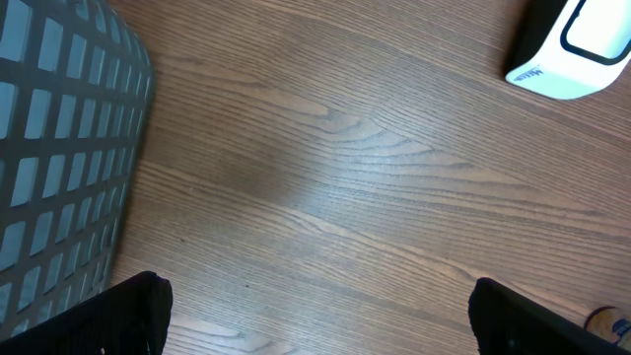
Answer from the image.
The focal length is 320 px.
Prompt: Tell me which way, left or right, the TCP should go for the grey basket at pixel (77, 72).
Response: left

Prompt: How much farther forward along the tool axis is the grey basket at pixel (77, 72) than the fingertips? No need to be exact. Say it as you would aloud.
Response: twelve centimetres

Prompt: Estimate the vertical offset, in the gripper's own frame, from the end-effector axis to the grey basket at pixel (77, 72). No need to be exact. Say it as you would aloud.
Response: up by five centimetres

